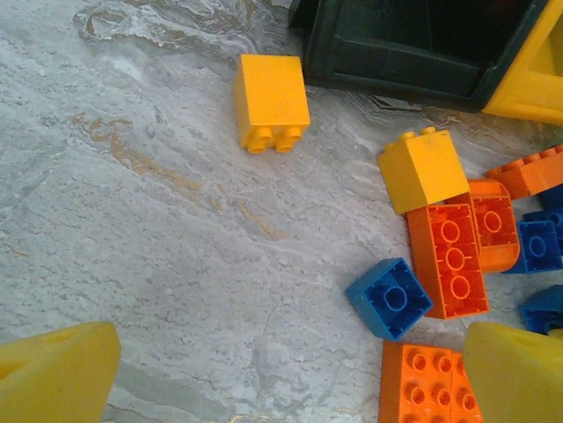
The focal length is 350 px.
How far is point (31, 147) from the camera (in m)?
0.165
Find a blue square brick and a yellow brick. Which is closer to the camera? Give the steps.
Blue square brick: at (540, 312), depth ≈ 22.0 cm
Yellow brick: at (268, 87), depth ≈ 17.2 cm
Depths: 17.2 < 22.0
Answer: yellow brick
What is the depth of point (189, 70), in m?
0.196
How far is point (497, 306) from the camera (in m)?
0.225
